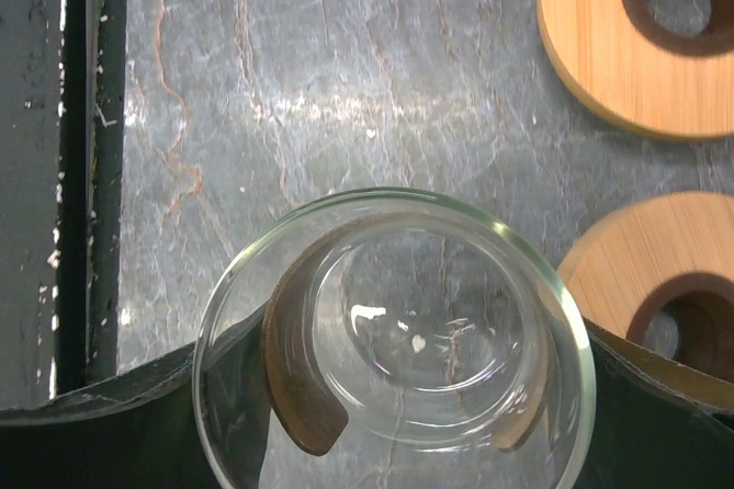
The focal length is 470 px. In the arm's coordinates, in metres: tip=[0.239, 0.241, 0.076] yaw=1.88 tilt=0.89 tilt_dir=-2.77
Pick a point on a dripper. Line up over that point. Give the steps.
Dripper: at (396, 341)
Going straight down, the gripper lands at: (421, 293)
Gap right in the picture ≈ -0.011 m
Gap up in the picture ≈ -0.023 m
Picture right, in the arm's axes = (cos(yaw), sin(yaw)) = (cos(1.88), sin(1.88)) = (-0.304, 0.953)
Picture up, in the arm's axes = (-sin(yaw), cos(yaw)) = (-0.953, -0.304)
Move = gap right · picture right + gap up · picture up = -0.011 · (-0.304, 0.953) + (-0.023) · (-0.953, -0.304) = (0.025, -0.003) m
Target = tip + move = (0.239, 0.241) + (0.025, -0.003) = (0.264, 0.238) m
Length of the move = √(0.025² + (-0.003)²) = 0.025 m
Lined up already (within 0.02 m)? 0.025 ≥ 0.02, so no
